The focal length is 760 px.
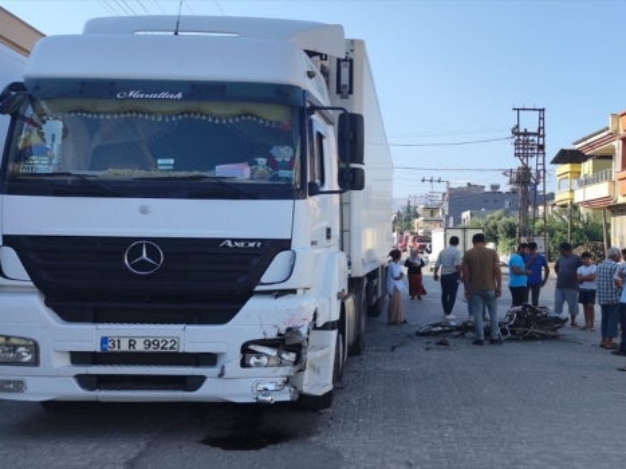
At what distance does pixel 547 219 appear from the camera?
5618 cm

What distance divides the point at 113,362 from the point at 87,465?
740mm

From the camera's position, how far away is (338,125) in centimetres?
619

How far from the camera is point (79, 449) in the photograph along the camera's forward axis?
5693 mm

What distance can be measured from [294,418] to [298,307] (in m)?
1.65

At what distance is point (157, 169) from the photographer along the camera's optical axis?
5.71 m

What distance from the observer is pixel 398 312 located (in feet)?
49.1

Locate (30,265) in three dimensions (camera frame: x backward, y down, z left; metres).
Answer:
(-5.54, 0.23, 2.09)

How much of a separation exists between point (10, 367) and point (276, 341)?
197 centimetres

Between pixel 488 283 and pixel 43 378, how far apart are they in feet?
25.1

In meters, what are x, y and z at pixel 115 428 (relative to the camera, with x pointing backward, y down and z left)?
(-6.34, 1.63, 1.66)

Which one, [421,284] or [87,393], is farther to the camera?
[421,284]

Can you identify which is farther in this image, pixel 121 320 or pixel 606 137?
pixel 606 137

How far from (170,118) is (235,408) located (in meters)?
2.89

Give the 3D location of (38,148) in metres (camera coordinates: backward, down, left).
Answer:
(-5.76, -0.66, 2.11)

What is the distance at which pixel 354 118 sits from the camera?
6235mm

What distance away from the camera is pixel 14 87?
597 cm

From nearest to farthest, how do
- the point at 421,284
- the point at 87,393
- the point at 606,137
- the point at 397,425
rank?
the point at 87,393 → the point at 397,425 → the point at 421,284 → the point at 606,137

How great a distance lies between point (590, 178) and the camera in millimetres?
39371

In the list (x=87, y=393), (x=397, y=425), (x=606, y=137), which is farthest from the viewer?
(x=606, y=137)

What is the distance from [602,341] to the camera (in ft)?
39.5

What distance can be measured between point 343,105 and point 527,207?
4817 cm

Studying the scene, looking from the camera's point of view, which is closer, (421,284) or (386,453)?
(386,453)
